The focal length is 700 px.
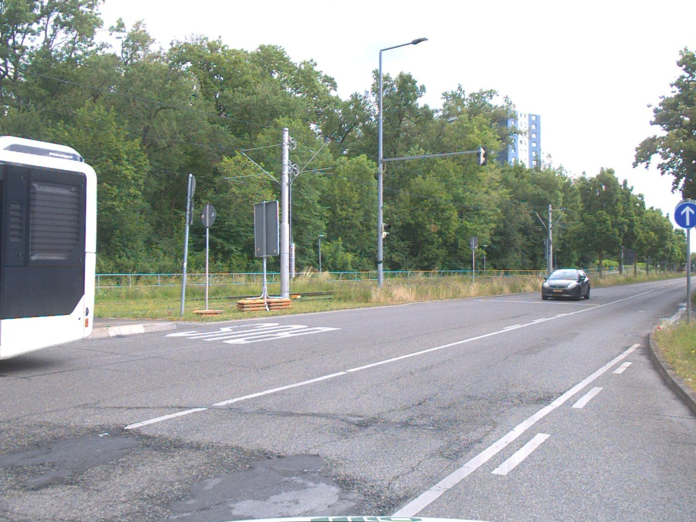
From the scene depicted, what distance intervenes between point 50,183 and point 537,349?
29.6 feet

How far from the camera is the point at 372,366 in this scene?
1086cm

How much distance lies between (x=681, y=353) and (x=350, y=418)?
761 cm

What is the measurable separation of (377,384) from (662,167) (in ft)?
108

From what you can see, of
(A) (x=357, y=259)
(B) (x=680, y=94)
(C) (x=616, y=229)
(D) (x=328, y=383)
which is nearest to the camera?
(D) (x=328, y=383)

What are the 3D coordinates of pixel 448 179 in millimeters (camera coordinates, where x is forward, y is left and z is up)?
(77365, -11033, 8533)

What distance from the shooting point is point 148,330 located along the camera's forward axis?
15.0 meters

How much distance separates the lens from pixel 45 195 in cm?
969

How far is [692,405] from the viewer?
8.01 m

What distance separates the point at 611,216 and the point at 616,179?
335 centimetres

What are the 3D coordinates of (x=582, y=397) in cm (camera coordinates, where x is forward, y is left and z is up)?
(858, -283, -157)

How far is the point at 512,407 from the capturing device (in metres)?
7.76

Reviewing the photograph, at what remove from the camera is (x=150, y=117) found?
183 ft

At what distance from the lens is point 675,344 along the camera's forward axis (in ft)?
43.5

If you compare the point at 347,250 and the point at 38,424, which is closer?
the point at 38,424

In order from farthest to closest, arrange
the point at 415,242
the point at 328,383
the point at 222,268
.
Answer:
the point at 415,242, the point at 222,268, the point at 328,383

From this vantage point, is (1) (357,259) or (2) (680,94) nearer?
(2) (680,94)

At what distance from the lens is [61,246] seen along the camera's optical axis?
995 centimetres

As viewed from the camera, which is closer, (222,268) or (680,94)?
(680,94)

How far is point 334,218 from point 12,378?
5319 centimetres

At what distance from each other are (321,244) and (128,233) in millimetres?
18991

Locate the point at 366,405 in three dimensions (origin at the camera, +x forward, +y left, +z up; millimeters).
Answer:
(7926, -208, -1548)

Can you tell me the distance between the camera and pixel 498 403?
7.99 metres
